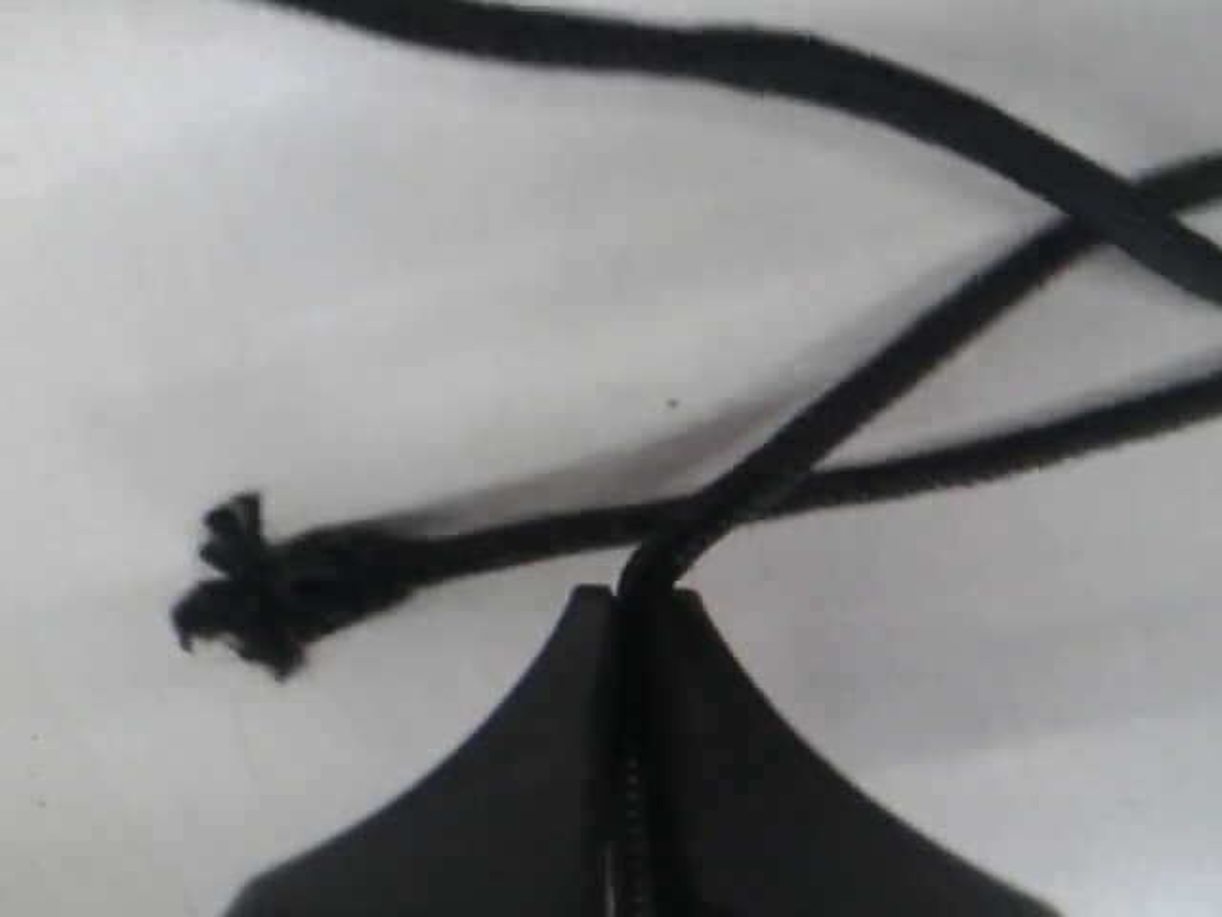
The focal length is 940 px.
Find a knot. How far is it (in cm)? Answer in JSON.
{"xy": [277, 597], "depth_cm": 14.3}
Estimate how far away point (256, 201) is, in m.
0.130
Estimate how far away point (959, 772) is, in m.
0.162
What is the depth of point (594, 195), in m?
0.128
